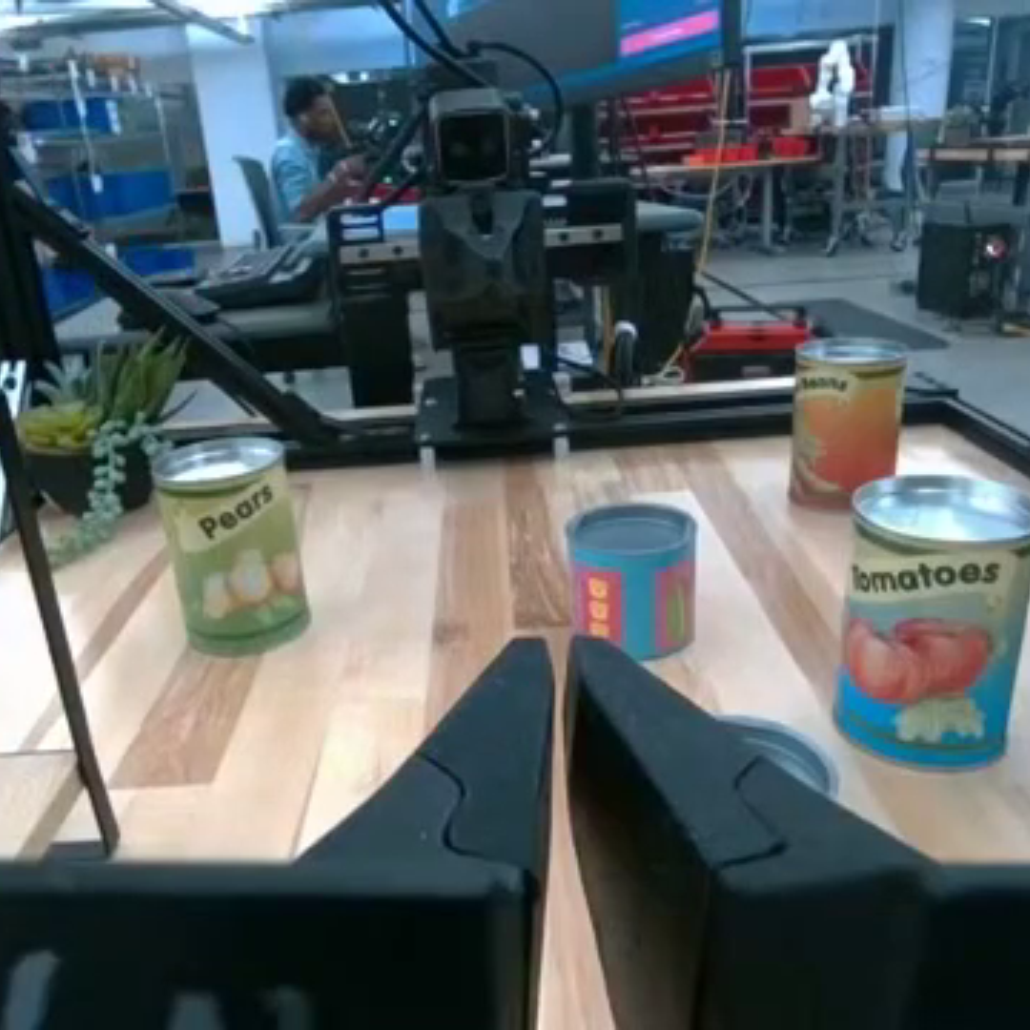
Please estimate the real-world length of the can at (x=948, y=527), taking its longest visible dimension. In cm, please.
11.5 cm
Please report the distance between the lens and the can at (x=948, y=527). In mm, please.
340 mm
